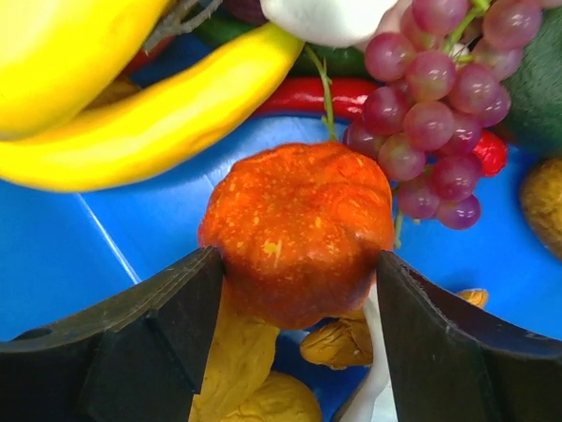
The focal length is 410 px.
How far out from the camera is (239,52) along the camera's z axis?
165 millimetres

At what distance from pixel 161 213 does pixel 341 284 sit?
126mm

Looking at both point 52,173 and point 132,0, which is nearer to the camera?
point 132,0

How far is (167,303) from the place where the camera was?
0.329 feet

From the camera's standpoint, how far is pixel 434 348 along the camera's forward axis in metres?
0.079

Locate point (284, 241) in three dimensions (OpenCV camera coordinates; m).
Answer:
(0.001, 0.010, 0.130)

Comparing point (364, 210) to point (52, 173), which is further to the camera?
point (52, 173)

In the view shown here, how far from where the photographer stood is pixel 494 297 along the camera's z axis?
0.724ft

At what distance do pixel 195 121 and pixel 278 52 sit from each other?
0.144 feet

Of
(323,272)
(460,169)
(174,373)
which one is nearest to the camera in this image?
(174,373)

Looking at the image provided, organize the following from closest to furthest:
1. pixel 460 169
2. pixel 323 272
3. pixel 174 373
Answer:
pixel 174 373
pixel 323 272
pixel 460 169

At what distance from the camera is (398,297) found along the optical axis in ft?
0.365

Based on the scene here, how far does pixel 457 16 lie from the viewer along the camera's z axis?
12.9 centimetres

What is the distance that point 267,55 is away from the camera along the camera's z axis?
16.7cm

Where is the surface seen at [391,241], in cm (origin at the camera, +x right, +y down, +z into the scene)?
(3.9, 1.1, 14.2)

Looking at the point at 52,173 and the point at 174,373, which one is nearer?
the point at 174,373

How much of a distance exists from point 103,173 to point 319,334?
0.121 meters

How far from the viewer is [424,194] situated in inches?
6.31

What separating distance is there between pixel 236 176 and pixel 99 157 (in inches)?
2.32

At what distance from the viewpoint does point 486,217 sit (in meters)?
0.218

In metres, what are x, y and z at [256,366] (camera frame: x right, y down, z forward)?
(-0.010, 0.066, 0.176)

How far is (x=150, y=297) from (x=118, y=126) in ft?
0.304

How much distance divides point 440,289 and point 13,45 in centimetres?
13.7
